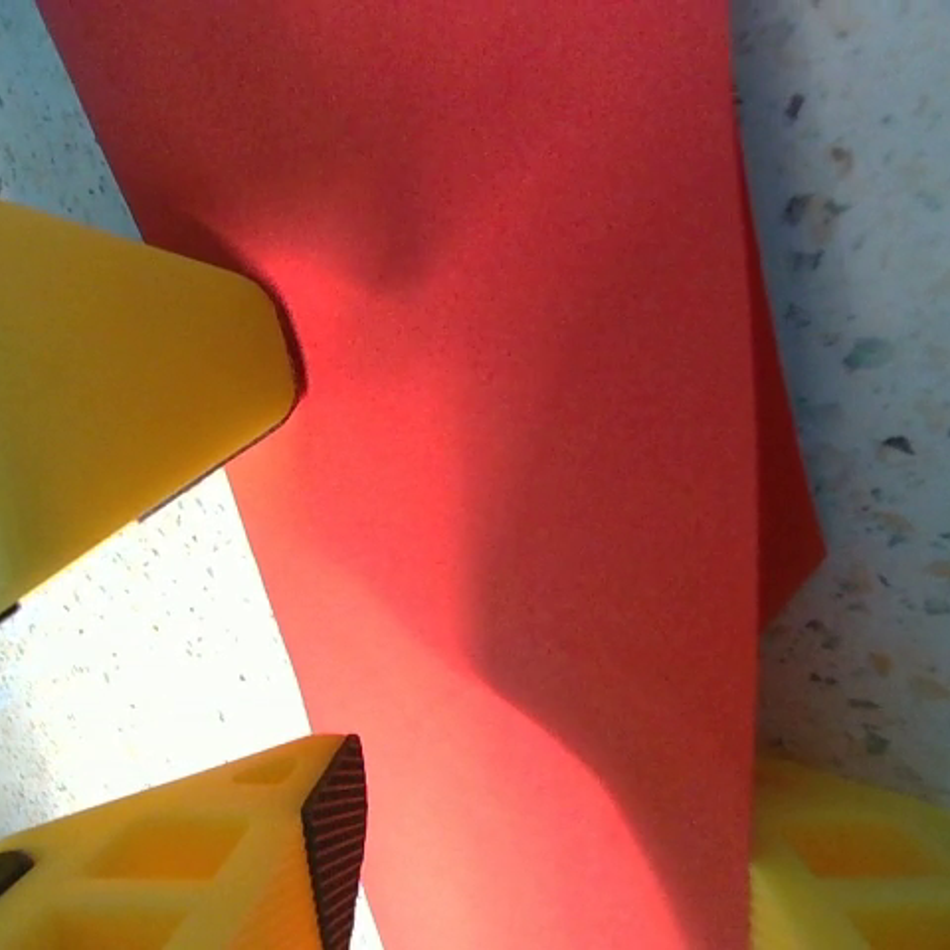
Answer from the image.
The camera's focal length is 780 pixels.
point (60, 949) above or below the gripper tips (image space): below
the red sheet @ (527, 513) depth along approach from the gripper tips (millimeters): 12
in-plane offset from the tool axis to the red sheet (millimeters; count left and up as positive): -3, 29
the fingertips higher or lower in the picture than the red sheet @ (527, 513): lower
